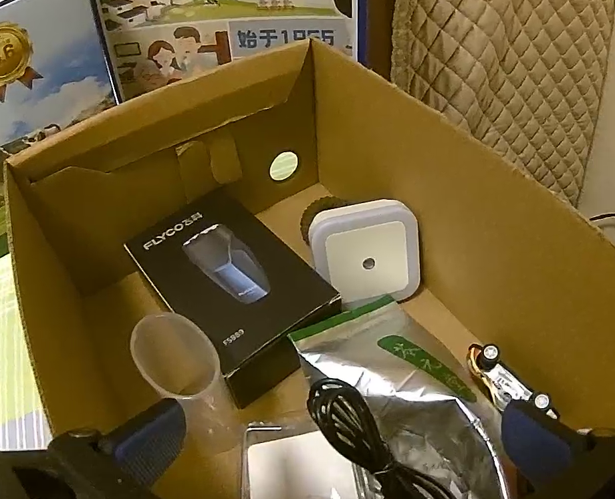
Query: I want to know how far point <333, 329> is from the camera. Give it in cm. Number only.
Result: 26.7
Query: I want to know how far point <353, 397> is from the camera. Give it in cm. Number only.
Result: 20.9
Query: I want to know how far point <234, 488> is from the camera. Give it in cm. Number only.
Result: 24.4
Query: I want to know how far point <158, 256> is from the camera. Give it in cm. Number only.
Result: 30.2
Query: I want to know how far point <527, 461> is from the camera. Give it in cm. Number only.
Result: 11.3
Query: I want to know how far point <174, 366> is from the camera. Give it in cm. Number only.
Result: 23.1
